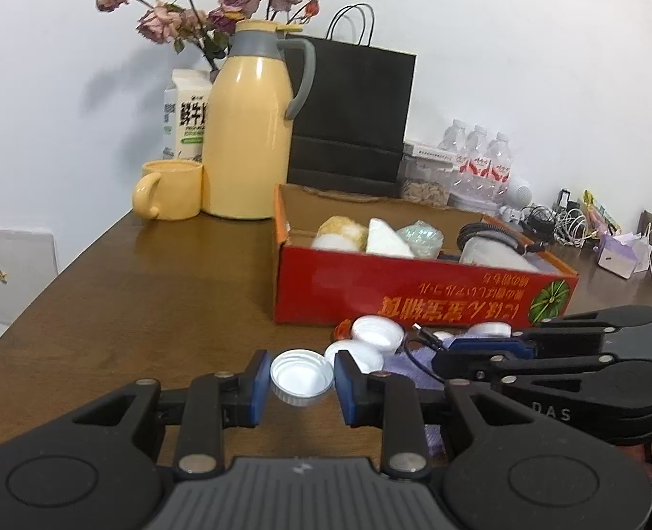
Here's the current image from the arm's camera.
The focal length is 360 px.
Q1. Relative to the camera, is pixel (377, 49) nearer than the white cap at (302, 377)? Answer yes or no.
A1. No.

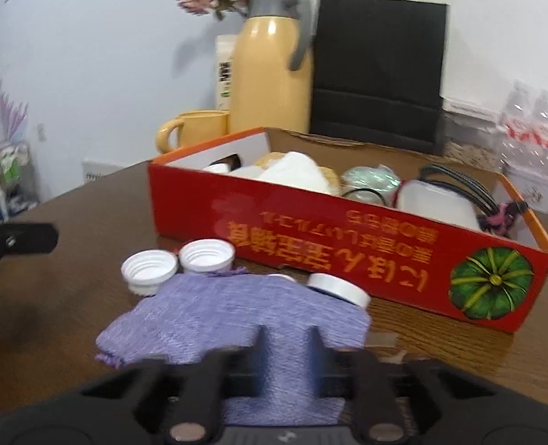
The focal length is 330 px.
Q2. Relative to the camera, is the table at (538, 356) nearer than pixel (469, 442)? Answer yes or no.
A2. No.

